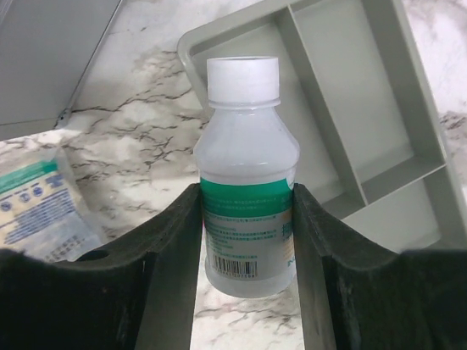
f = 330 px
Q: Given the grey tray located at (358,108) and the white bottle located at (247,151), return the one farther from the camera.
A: That's the grey tray.
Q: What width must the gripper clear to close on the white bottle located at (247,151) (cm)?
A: Around 3.7 cm across.
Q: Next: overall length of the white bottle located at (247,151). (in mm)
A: It comes to about 95 mm.
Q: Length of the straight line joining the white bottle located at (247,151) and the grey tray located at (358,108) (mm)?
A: I get 151 mm.
